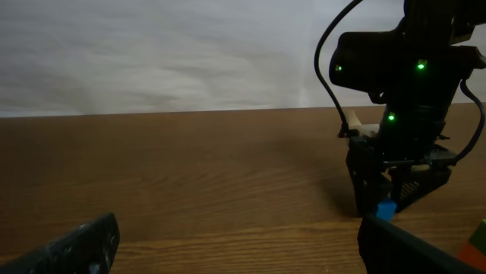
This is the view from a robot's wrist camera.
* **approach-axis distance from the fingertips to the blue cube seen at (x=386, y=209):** 17.7 cm
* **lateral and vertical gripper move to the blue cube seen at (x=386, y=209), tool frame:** 17.7 cm right and 14.5 cm down
